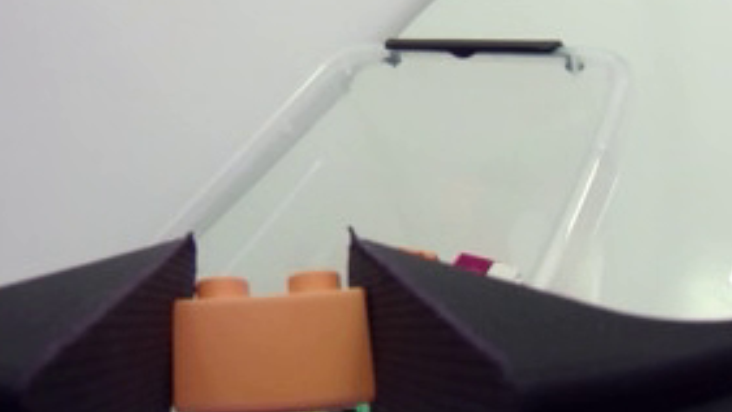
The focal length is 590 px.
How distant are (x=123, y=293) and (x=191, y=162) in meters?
0.513

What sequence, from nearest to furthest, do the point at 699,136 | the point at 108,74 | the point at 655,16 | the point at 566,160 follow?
the point at 566,160 < the point at 699,136 < the point at 108,74 < the point at 655,16

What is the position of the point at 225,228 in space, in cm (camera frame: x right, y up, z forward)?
(-7.2, -1.2, 30.0)

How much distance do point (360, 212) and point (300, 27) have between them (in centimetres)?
33.0

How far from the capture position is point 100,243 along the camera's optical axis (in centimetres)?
50.4

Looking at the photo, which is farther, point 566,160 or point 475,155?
point 475,155

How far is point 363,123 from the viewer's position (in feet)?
1.175

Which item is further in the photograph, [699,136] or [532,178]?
[699,136]

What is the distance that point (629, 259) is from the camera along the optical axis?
1.254 ft

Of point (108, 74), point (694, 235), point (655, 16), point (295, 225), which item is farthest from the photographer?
point (655, 16)

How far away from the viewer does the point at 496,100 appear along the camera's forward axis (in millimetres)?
309

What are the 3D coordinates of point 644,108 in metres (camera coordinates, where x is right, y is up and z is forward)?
(0.246, 0.074, 0.473)

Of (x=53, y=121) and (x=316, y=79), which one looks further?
(x=53, y=121)

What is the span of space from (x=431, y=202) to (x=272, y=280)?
4.92 inches

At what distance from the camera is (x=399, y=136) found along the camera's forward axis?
369 mm

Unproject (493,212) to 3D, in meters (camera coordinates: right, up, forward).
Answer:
(0.081, -0.006, 0.372)

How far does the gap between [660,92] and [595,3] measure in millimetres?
182

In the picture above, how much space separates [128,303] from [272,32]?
0.566m

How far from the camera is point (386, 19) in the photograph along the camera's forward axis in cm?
72.7

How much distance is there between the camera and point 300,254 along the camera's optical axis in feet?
1.113

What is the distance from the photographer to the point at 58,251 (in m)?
0.473

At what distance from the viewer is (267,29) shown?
590 millimetres
